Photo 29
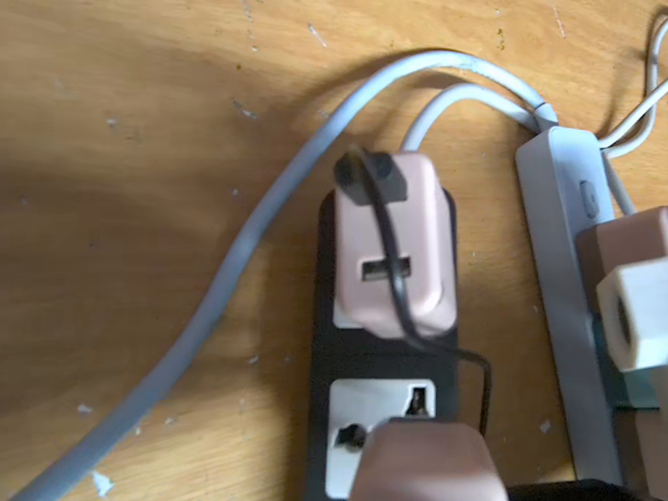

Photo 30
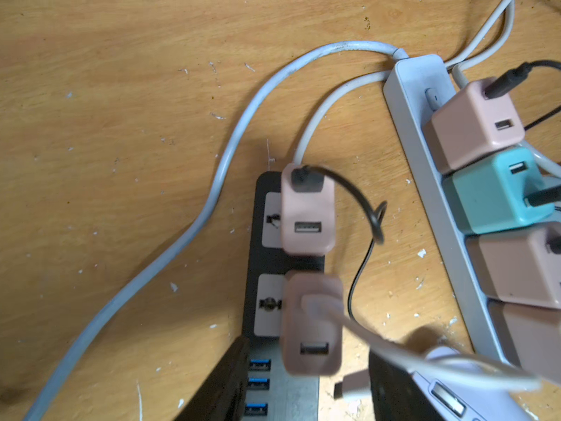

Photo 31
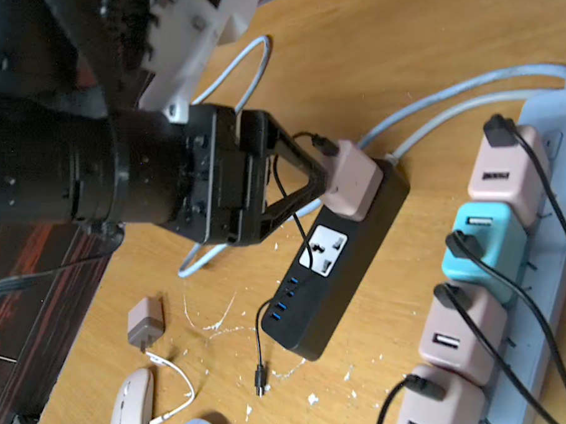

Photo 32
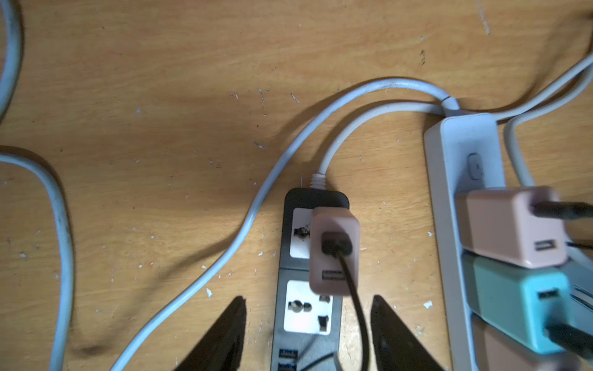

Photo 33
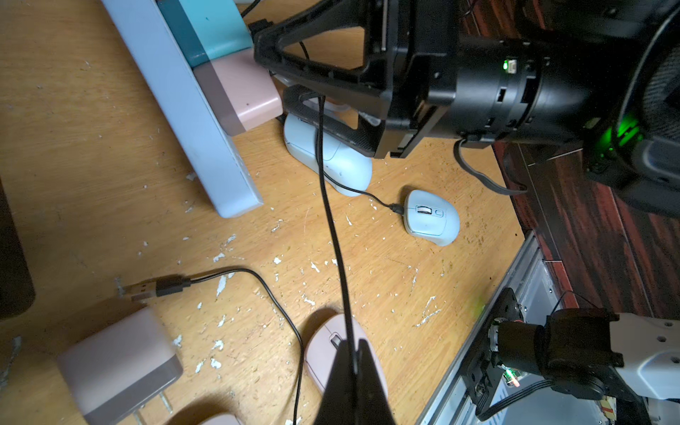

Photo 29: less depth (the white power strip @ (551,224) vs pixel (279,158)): pixel (279,158)
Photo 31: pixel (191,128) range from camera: 0.22 m
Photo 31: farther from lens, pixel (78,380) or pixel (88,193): pixel (78,380)
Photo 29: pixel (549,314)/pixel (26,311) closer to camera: pixel (26,311)
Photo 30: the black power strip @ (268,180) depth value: 0.16 m
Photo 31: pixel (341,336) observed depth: 0.33 m
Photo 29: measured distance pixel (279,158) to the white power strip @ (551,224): 0.14 m
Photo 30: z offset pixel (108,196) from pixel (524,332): 0.07 m
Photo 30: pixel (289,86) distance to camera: 0.20 m
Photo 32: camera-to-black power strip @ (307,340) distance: 0.15 m
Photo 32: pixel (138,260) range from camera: 0.18 m
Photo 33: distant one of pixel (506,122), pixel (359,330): pixel (359,330)
